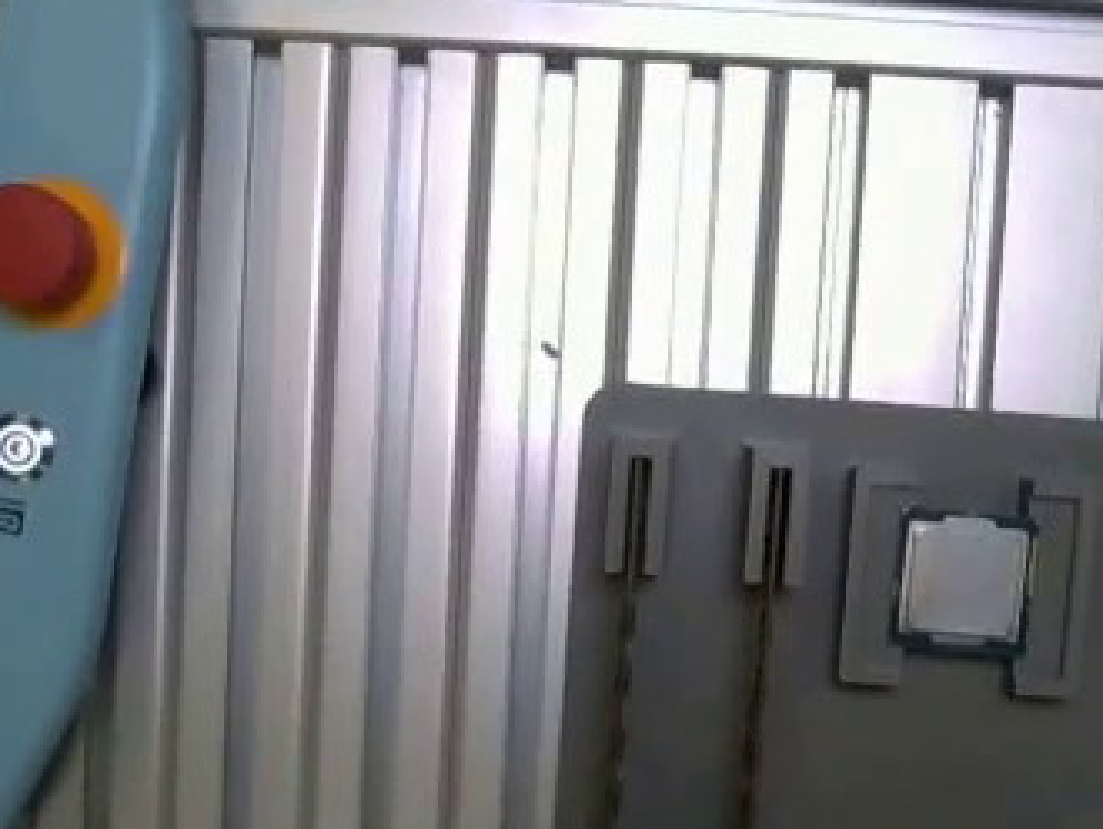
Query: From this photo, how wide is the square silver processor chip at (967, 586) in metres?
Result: 0.033 m
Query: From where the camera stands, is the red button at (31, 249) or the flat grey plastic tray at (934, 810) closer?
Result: the red button
